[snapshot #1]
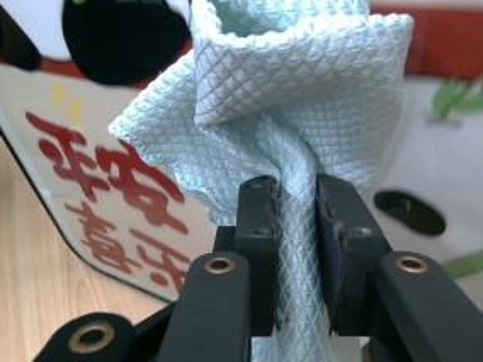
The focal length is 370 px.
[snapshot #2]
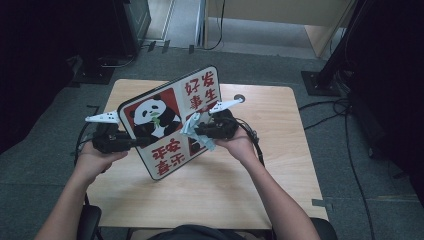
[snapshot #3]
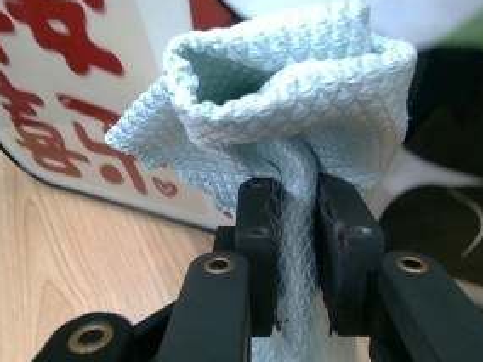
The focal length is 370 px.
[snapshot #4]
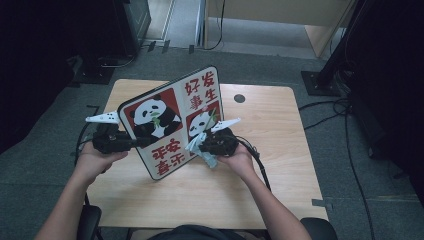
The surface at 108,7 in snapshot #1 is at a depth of 11.7 centimeters.
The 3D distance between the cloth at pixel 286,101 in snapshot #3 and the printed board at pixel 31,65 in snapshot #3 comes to 11.4 centimeters.
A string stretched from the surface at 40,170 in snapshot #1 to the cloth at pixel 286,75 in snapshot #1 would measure 18.4 centimeters.
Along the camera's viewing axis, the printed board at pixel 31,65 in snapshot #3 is 14.3 centimeters out.
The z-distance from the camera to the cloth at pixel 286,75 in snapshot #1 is 7.7 centimeters.
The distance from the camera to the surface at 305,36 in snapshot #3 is 7.3 centimeters.
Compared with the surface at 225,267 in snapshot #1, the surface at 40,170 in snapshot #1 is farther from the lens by 14.2 centimeters.
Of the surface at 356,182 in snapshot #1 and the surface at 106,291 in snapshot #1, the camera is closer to the surface at 356,182 in snapshot #1.
